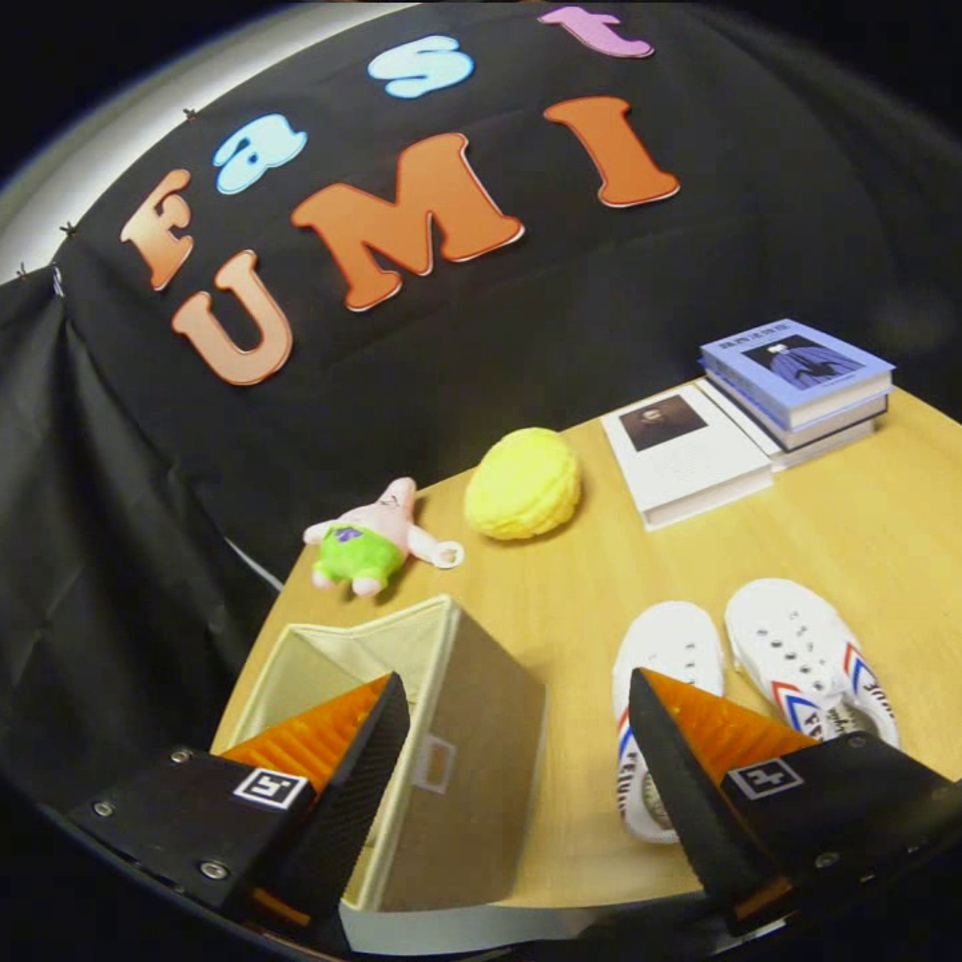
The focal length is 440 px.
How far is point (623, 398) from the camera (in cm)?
79.2
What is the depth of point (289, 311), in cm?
70.2
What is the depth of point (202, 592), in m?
0.901
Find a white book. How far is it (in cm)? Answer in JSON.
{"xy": [695, 465], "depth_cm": 46.4}
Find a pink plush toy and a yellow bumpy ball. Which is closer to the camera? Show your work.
Pink plush toy: at (374, 536), depth ≈ 58.2 cm
Yellow bumpy ball: at (523, 489), depth ≈ 49.9 cm
Compare the depths: 49.9 < 58.2
Answer: yellow bumpy ball
